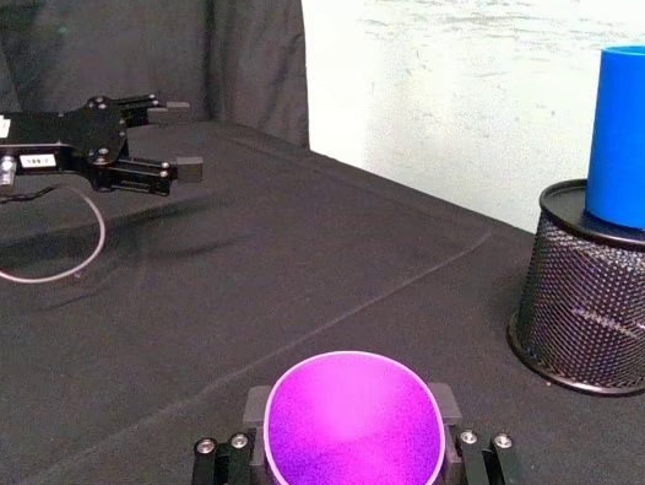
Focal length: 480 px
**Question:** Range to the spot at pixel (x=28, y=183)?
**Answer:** around 58.6 cm

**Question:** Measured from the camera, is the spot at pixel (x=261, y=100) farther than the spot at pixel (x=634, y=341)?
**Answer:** yes

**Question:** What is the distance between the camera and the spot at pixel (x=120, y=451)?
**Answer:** around 24.2 cm

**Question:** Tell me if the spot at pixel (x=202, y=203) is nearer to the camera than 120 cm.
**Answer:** yes

